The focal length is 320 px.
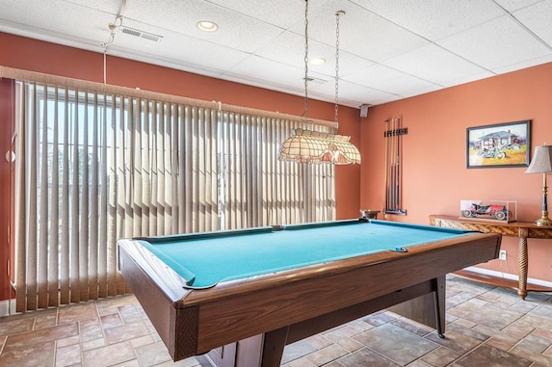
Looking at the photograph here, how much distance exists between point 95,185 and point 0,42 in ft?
4.74

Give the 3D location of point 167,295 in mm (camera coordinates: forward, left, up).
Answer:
(1146, 395, -406)

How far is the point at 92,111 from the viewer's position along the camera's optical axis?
10.6ft

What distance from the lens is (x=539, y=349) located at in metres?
2.25

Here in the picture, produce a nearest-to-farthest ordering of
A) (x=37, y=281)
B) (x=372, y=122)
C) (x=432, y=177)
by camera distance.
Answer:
(x=37, y=281), (x=432, y=177), (x=372, y=122)

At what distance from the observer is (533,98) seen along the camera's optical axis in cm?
360

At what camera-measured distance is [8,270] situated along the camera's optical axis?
2901 mm

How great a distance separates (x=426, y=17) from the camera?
2.59 metres

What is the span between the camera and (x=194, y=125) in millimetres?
3768

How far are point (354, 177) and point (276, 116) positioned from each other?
199 cm

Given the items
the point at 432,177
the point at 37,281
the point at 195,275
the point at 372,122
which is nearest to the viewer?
the point at 195,275

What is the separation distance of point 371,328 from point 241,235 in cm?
136

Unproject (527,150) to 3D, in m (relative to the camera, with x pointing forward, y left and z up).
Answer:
(3.64, -2.91, 0.38)

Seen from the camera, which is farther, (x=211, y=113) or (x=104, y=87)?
(x=211, y=113)

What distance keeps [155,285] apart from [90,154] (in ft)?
8.09

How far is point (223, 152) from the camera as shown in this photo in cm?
398

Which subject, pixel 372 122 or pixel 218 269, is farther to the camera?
pixel 372 122

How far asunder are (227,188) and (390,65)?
2405 millimetres

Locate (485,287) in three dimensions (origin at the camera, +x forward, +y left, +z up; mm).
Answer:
(3619, -2432, -1211)

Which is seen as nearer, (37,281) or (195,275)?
(195,275)

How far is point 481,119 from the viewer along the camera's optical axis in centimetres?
405

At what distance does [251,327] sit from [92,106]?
2973 mm

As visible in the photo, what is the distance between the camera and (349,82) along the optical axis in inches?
167
